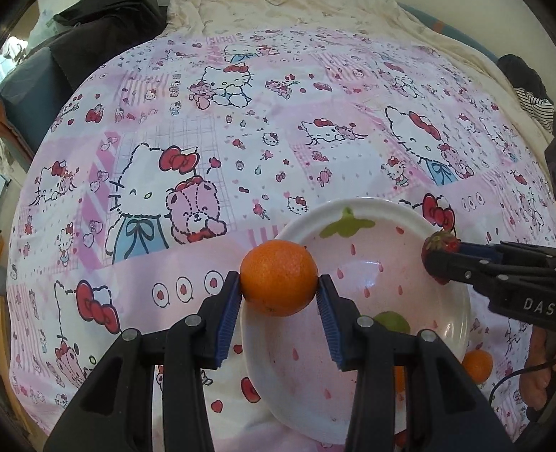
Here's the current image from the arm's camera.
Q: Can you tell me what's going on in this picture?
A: A black gripper holds a round orange fruit over a pale round dish, on a pink and white cloth printed with cartoon characters and red bows, while another black gripper holds a dark reddish round item at the right.
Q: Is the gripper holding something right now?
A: Yes, it has a round orange fruit between its black jaws.
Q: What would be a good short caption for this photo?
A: Robot grippers handling fruit over a dish
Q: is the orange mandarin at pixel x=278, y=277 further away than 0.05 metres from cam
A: yes
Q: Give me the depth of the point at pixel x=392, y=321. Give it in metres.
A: approximately 0.134 metres
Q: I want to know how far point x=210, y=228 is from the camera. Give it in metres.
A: approximately 0.157 metres
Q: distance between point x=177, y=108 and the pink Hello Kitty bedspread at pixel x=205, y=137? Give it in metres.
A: approximately 0.076 metres
